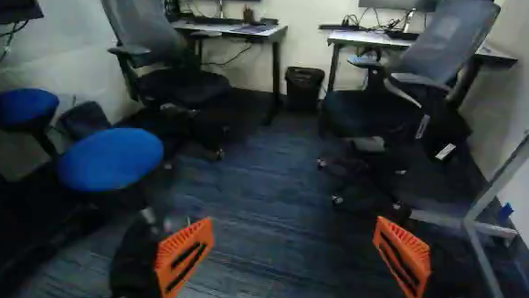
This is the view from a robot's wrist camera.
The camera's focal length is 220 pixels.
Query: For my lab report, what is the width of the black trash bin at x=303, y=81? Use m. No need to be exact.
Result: around 0.32 metres
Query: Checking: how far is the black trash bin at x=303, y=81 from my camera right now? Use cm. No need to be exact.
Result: around 207 centimetres
